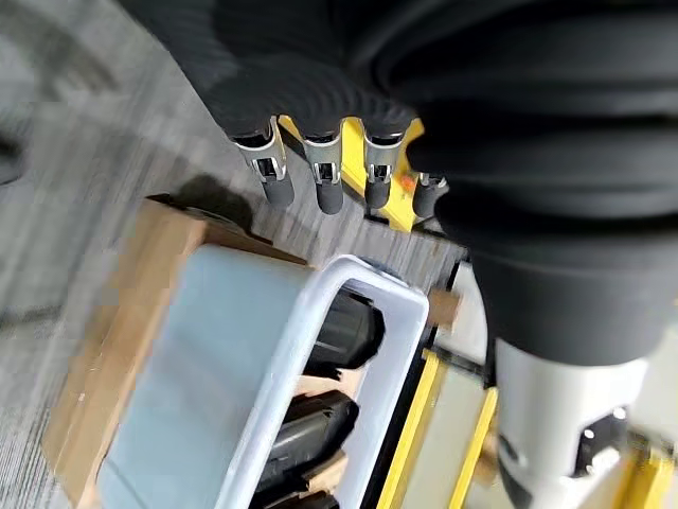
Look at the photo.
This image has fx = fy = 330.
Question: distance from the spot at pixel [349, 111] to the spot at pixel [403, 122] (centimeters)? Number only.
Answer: 2.6

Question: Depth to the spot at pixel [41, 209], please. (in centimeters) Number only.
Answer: 50.6

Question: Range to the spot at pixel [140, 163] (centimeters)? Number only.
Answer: 59.2

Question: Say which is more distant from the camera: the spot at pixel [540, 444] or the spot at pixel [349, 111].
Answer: spot at pixel [349, 111]

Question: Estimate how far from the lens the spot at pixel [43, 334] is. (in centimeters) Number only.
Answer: 53.8

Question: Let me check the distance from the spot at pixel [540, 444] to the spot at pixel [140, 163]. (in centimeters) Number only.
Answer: 70.2

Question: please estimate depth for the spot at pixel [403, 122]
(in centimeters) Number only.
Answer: 11.5

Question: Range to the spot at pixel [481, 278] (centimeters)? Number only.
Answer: 6.8

